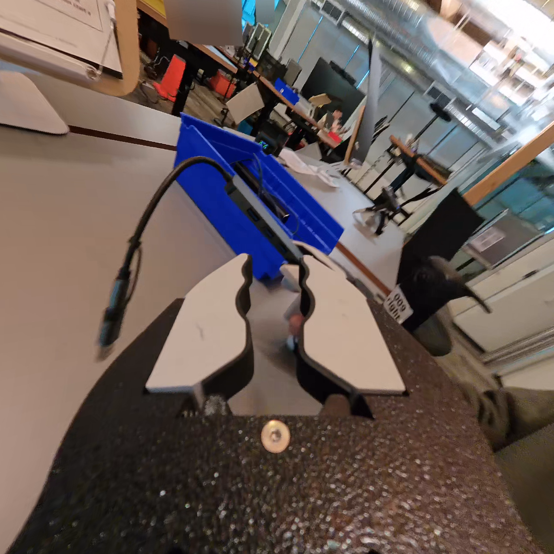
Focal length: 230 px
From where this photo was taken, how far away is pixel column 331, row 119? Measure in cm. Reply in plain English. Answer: The estimated depth of pixel column 331, row 119 from the camera is 430.9 centimetres.
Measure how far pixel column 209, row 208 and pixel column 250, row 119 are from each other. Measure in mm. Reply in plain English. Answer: As the crow flies, pixel column 209, row 208 to pixel column 250, row 119 is 3744 millimetres.
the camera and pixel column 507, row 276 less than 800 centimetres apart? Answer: Yes.
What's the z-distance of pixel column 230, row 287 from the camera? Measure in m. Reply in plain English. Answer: From where the picture was taken, pixel column 230, row 287 is about 0.099 metres away.
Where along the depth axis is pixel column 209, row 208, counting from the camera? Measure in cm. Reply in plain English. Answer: The z-distance from the camera to pixel column 209, row 208 is 38.9 centimetres.
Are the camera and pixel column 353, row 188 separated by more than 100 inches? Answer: No.
